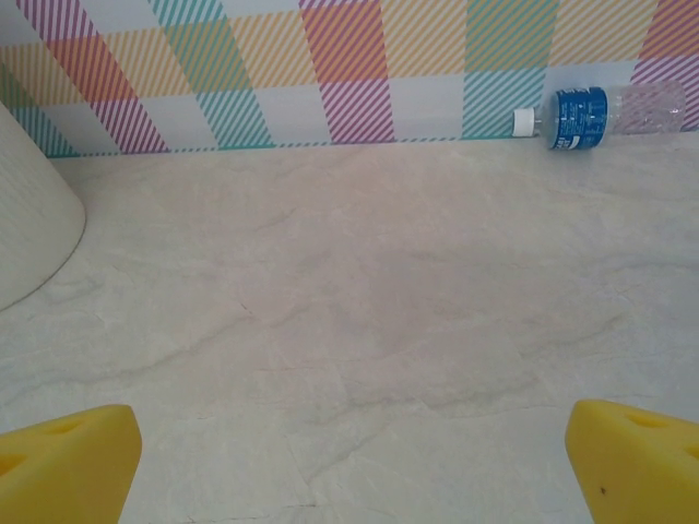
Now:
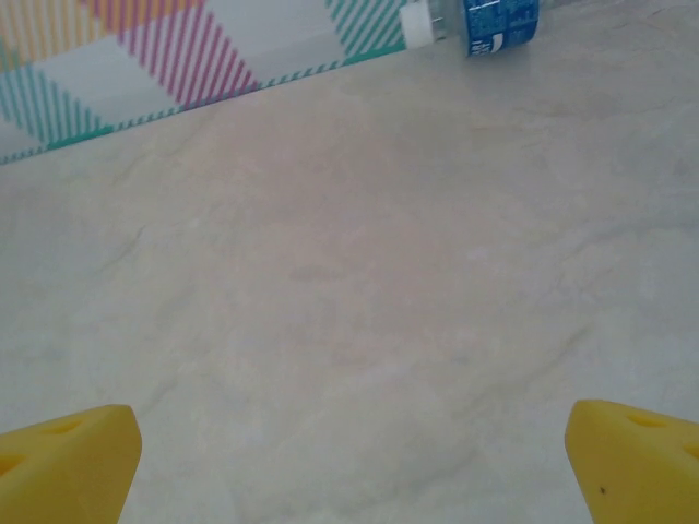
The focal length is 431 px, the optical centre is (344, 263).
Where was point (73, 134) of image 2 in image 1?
[245, 143]
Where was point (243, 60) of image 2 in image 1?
[392, 121]
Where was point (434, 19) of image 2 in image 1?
[536, 121]
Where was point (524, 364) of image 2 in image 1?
[576, 330]
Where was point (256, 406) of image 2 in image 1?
[371, 331]
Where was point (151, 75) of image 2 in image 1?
[326, 116]
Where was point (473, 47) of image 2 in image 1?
[558, 141]
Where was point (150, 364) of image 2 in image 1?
[288, 293]
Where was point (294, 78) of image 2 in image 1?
[422, 141]
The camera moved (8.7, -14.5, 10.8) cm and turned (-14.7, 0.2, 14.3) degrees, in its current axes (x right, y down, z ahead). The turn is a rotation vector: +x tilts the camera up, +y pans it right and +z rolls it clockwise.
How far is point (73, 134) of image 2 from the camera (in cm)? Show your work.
In image 1: (245, 143)
Lens distortion: small
Corrected for the turn = (245, 143) rotated by (14.7, -0.2, -14.3) degrees = (189, 46)
Disparity in x = 189 - 73 = 116 px
Pixels from centre = 189 - 344 = -155 px
Depth = (focal length × move right - pixels from centre × move ahead) / disparity = (431 × 8.7 - (-155) × 10.8) / 116 = (3749.7 - (-1674)) / 116 = 5423.7 / 116 = 46.8 cm
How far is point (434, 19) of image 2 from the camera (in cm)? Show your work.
In image 1: (536, 121)
Lens distortion: small
Corrected for the turn = (536, 121) rotated by (14.7, -0.2, -14.3) degrees = (500, -67)
Disparity in y = -67 - 19 = -86 px
Pixels from centre = -67 - 263 = -330 px
Depth = (focal length × move down - pixels from centre × move ahead) / disparity = (431 × (-14.5) - (-330) × 10.8) / (-86) = (-6249.5 - (-3564)) / (-86) = -2685.5 / (-86) = 31.2 cm
